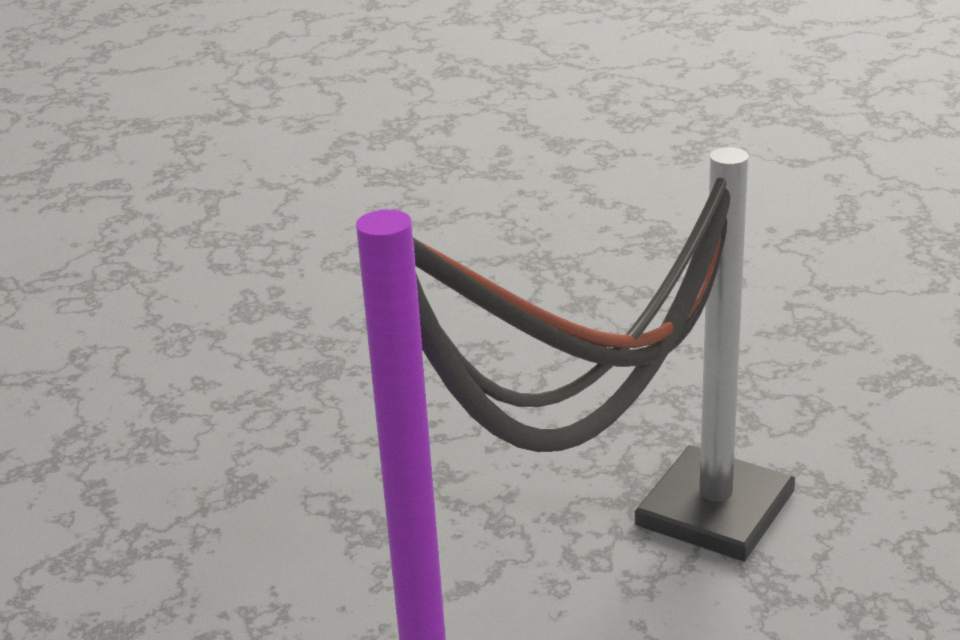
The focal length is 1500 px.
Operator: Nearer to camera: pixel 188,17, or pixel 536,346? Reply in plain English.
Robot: The closer one is pixel 536,346.
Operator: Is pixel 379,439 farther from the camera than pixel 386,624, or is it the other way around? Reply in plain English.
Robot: Pixel 386,624 is the more distant one.
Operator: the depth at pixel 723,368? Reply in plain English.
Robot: Maybe 882 mm.
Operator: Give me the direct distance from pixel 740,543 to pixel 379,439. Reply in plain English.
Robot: Straight line: 378 mm.
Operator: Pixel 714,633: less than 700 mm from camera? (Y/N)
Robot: N
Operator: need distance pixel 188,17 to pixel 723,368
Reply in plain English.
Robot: approx 1117 mm
